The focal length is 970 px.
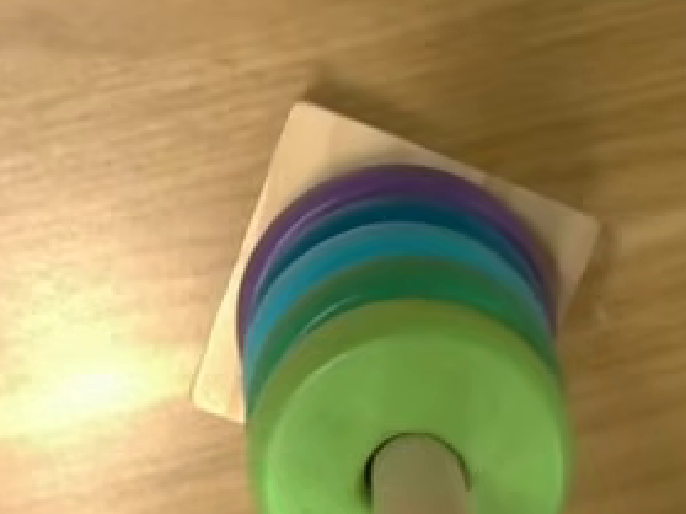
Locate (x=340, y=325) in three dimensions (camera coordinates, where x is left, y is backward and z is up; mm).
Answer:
(0, -152, -11)

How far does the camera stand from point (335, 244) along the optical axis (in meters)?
0.190

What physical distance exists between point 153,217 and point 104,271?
20 mm

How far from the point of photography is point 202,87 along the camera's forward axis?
0.256 m

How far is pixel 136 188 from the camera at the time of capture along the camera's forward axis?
26.1 centimetres

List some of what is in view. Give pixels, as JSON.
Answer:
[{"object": "light green ring", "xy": [306, 483]}]

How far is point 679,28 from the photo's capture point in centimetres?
25.2

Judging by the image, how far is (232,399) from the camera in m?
0.267

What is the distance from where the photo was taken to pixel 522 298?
17.7 centimetres

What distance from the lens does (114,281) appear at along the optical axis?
265 millimetres

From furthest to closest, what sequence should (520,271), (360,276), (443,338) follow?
(520,271), (360,276), (443,338)

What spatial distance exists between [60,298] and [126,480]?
5.5cm

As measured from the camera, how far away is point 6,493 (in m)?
0.277

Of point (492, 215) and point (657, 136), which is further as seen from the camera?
point (657, 136)

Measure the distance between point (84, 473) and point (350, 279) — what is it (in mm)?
142

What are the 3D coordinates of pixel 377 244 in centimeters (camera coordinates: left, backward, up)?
(-0.7, -18.3, 0.2)

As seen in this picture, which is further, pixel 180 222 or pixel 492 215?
pixel 180 222

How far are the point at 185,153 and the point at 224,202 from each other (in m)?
0.016
